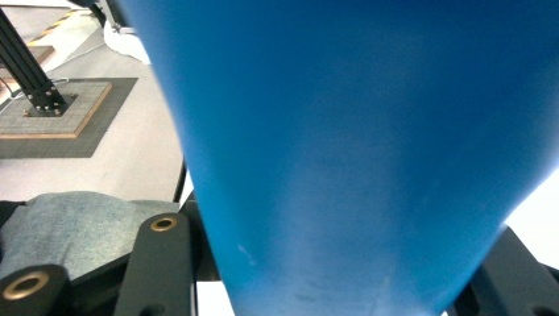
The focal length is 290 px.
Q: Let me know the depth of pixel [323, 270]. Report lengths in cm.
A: 6.5
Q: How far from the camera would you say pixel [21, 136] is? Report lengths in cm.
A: 118.1
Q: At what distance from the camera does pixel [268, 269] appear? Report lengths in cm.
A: 6.9
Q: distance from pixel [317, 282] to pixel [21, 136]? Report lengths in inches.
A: 61.2
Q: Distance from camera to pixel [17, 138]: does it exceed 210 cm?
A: Nope.
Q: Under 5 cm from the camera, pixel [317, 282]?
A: Nope.
